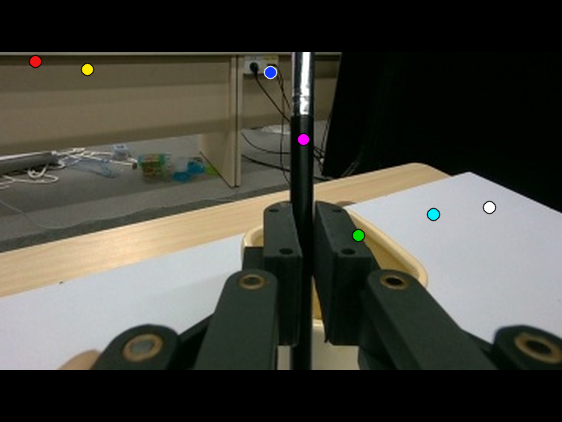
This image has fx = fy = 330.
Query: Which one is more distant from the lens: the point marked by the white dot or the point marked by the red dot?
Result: The point marked by the red dot
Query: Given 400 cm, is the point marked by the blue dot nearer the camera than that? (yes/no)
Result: Yes
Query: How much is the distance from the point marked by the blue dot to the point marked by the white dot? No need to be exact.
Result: 125 cm
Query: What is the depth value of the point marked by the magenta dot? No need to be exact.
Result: 9 cm
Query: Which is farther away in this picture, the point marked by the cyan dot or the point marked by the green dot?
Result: The point marked by the cyan dot
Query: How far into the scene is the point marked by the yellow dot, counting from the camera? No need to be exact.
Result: 118 cm
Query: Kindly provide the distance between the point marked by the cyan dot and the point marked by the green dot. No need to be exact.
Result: 39 cm
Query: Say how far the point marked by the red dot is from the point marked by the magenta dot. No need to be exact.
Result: 140 cm
